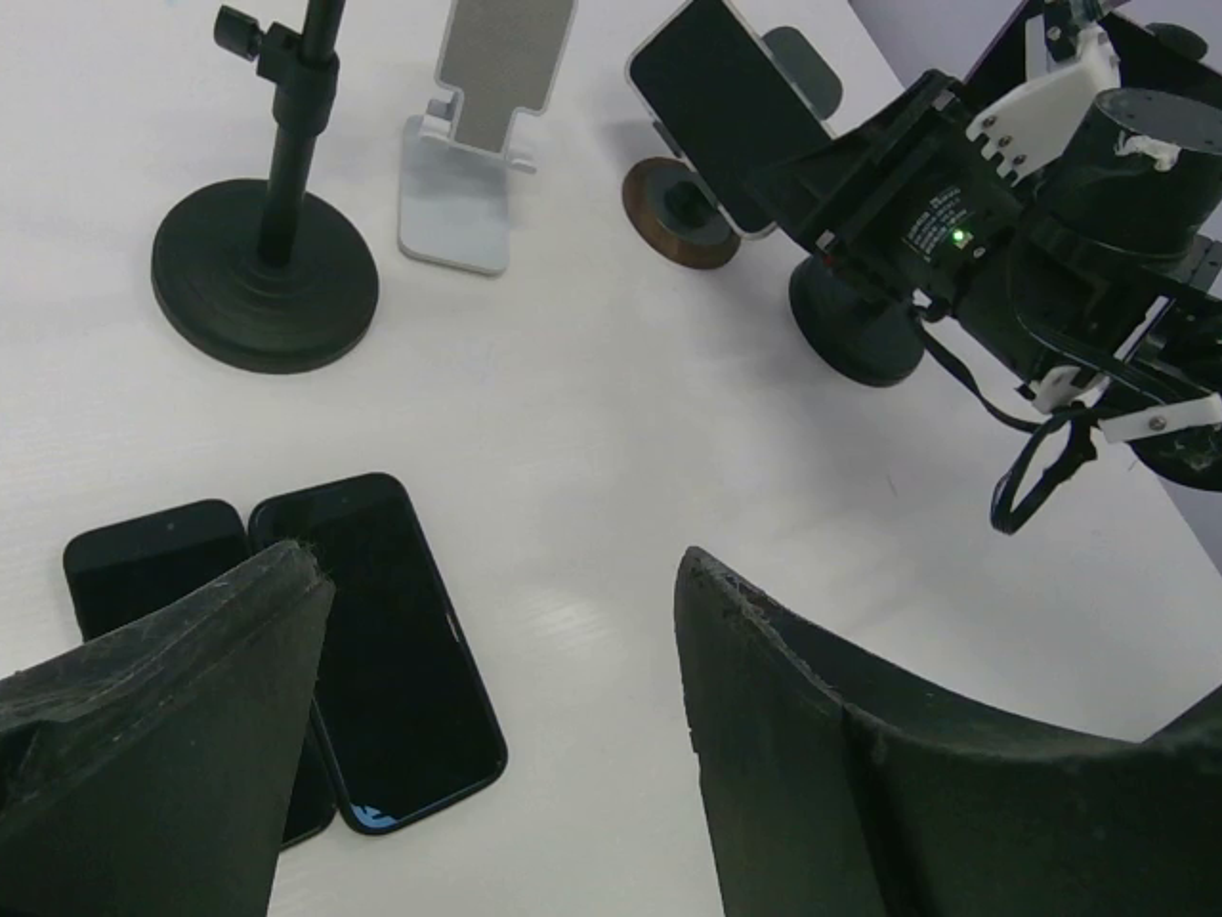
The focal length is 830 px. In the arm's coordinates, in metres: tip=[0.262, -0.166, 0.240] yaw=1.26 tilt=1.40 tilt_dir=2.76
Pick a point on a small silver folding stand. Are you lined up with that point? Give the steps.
Small silver folding stand: at (478, 109)
Spot straight below the gripper: (302, 756)
Error right in the picture ≈ 0.040 m
Error up in the picture ≈ 0.330 m
Picture right, in the arm's axes = (cos(yaw), sin(yaw)) = (cos(1.26), sin(1.26)) = (0.306, 0.952)
Picture up, in the arm's axes = (-sin(yaw), cos(yaw)) = (-0.952, 0.306)
Move = error right × picture right + error up × picture up = 0.040 × (0.306, 0.952) + 0.330 × (-0.952, 0.306) = (-0.302, 0.139) m
Target = tip + move = (0.262, -0.166) + (-0.302, 0.139) = (-0.040, -0.027) m
Distance to move = √((-0.302)² + 0.139²) = 0.332 m
Lined up (within 0.02 m)? 0.332 ≥ 0.02, so no
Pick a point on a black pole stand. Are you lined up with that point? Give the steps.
Black pole stand: at (264, 277)
Spot straight below the gripper: (302, 756)
Error right in the picture ≈ -0.051 m
Error up in the picture ≈ 0.219 m
Picture right, in the arm's axes = (cos(yaw), sin(yaw)) = (cos(1.26), sin(1.26)) = (0.306, 0.952)
Picture up, in the arm's axes = (-sin(yaw), cos(yaw)) = (-0.952, 0.306)
Move = error right × picture right + error up × picture up = -0.051 × (0.306, 0.952) + 0.219 × (-0.952, 0.306) = (-0.224, 0.018) m
Target = tip + move = (0.262, -0.166) + (-0.224, 0.018) = (0.038, -0.148) m
Distance to move = √((-0.224)² + 0.018²) = 0.225 m
Lined up (within 0.02 m)? 0.225 ≥ 0.02, so no
